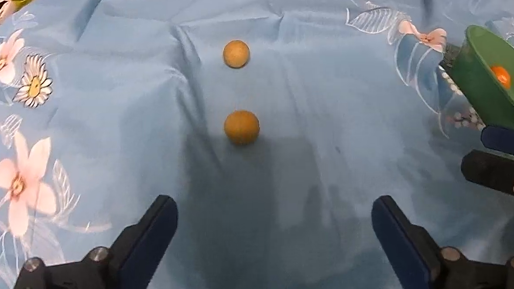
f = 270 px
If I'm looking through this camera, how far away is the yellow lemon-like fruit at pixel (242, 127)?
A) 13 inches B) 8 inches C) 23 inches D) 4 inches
B) 8 inches
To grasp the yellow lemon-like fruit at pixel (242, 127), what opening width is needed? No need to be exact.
1 inch.
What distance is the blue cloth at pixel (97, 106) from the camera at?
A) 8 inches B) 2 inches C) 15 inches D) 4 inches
A) 8 inches
